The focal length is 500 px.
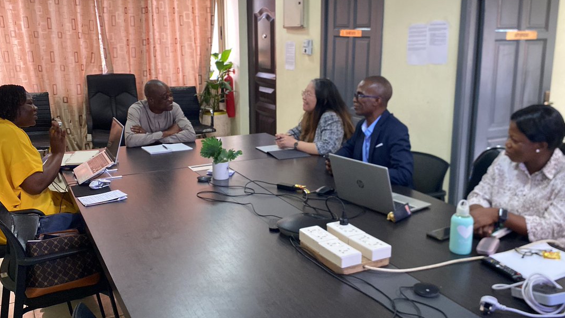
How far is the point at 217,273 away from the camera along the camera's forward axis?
1.57 meters

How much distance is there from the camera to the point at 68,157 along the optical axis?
3110mm

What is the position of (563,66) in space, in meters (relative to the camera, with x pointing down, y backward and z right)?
(-0.76, -4.01, 2.29)

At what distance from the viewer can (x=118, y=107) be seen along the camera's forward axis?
18.3 ft

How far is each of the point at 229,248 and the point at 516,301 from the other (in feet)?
3.03

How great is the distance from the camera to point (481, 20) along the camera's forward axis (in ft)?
10.8

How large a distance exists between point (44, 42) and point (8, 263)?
3961 mm

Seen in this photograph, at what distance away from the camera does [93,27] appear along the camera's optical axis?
5.75 metres

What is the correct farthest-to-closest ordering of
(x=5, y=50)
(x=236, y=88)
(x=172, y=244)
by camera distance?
(x=236, y=88)
(x=5, y=50)
(x=172, y=244)

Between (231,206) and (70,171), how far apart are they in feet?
4.05

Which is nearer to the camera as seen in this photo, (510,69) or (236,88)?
(510,69)

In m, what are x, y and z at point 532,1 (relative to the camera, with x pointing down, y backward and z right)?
(-1.09, -3.41, 1.74)

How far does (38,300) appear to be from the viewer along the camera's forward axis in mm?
2029

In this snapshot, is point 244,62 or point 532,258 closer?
point 532,258

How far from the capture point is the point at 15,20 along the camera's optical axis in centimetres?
536

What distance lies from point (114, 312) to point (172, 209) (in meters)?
0.70

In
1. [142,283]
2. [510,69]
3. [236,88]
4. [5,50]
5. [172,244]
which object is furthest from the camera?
[236,88]

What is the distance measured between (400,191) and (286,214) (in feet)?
2.09

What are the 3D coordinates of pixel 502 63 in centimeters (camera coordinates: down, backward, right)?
(-67, -343, 154)

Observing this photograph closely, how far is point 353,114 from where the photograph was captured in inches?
173

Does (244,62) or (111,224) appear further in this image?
(244,62)

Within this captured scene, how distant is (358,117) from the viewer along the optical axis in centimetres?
429

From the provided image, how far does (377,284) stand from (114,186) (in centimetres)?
159
